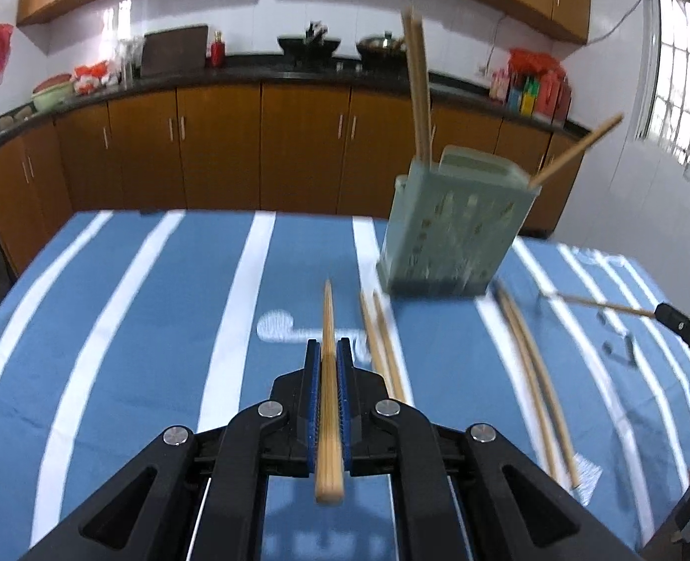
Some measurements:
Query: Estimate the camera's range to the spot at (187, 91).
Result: Looks like 1008 millimetres.
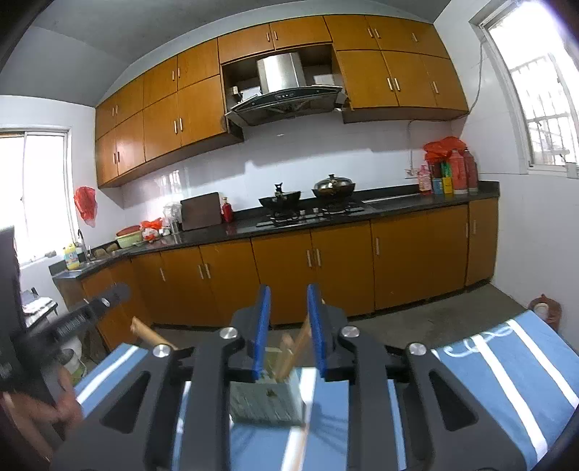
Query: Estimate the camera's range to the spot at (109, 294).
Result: Looks like 157 millimetres.
